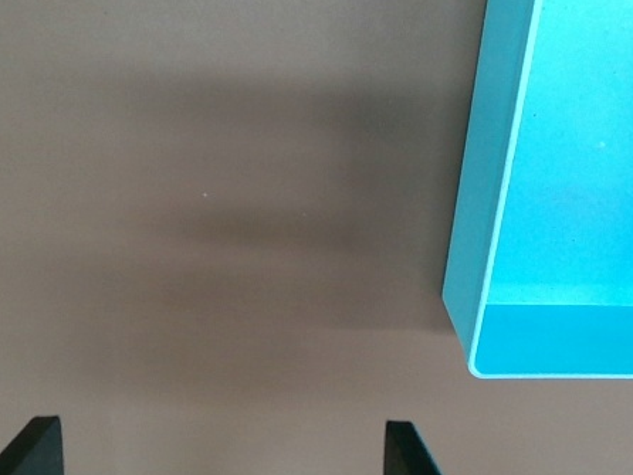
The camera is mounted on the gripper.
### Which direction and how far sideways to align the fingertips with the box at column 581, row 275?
0.301 metres to the right

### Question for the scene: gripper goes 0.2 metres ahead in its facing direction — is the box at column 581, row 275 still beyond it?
Yes

